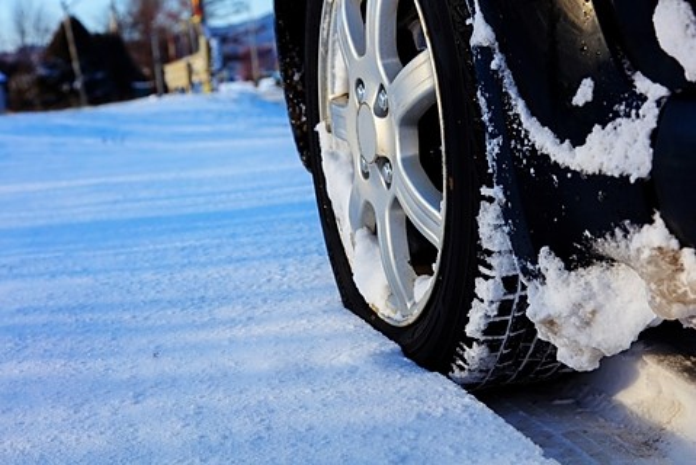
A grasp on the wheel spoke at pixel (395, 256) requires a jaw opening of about 0.04 meters.
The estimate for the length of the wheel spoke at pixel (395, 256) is 0.16 meters.
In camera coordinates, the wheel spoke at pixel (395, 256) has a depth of 1.75 meters.
